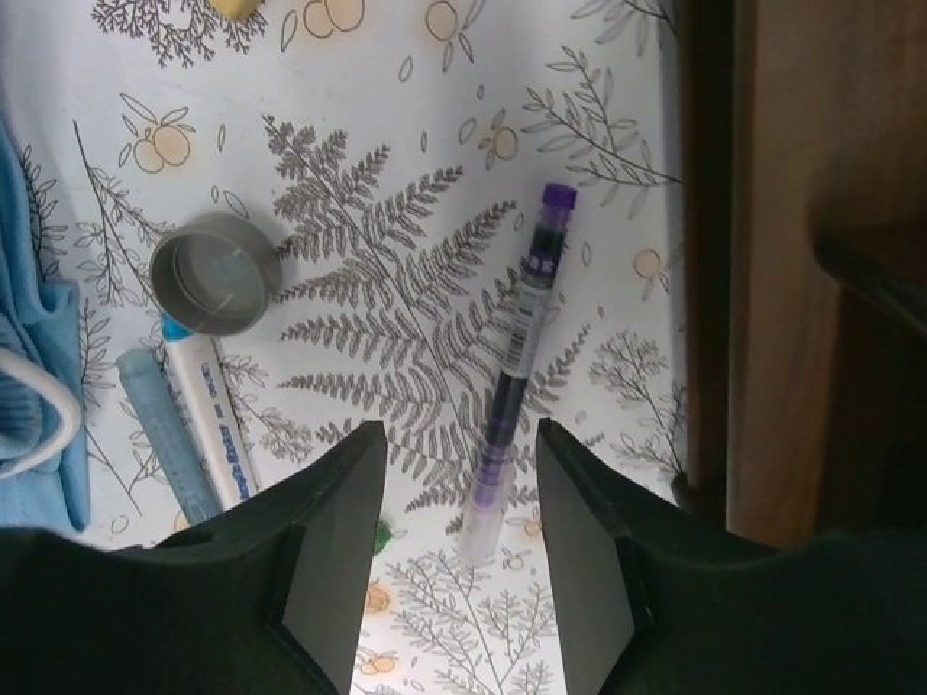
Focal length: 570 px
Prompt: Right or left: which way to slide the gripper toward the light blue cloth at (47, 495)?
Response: left

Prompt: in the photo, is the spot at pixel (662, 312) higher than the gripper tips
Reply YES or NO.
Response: YES

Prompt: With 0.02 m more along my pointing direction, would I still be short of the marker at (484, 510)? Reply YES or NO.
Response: NO

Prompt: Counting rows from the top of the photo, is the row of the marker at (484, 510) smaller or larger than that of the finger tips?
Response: larger

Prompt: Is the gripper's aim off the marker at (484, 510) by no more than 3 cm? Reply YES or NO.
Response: NO

